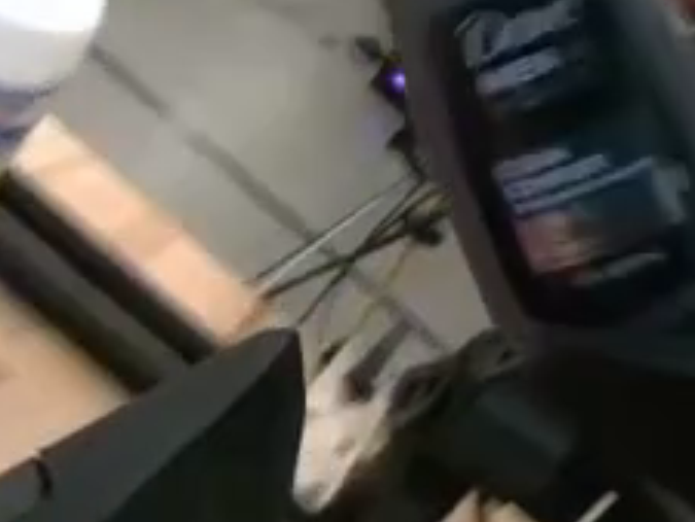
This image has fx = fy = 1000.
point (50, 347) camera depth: 60.9 centimetres
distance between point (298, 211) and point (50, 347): 258.5 centimetres
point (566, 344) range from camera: 15.7 centimetres
